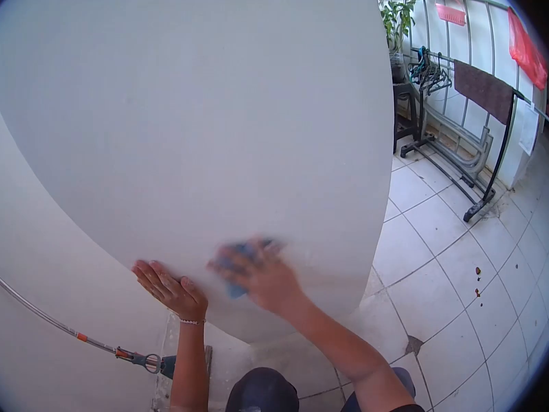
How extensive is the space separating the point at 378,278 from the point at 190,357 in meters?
0.78

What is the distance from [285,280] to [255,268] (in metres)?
0.05

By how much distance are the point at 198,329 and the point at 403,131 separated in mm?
1584

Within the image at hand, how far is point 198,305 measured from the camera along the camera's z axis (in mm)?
332

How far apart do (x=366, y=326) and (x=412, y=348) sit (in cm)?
22.6

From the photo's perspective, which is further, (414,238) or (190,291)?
(414,238)

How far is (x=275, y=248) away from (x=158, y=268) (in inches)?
7.11

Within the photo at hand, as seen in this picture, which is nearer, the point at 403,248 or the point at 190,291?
the point at 190,291

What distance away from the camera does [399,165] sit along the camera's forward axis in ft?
4.03

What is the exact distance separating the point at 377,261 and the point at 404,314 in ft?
0.91

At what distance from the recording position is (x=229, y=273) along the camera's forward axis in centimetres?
30.7

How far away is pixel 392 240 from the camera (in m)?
0.90

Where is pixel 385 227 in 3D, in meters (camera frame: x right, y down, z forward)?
(0.568, 0.109, 0.967)

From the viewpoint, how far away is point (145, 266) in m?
0.27

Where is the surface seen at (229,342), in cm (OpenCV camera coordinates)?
(-19.6, 64.2, 82.3)

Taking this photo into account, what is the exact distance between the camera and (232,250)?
29.4 centimetres

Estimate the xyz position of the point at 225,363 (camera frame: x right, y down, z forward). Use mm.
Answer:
(-210, 734, 758)

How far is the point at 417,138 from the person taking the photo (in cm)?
132.2

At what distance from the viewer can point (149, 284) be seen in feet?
0.94

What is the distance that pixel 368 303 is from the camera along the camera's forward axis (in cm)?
73.4
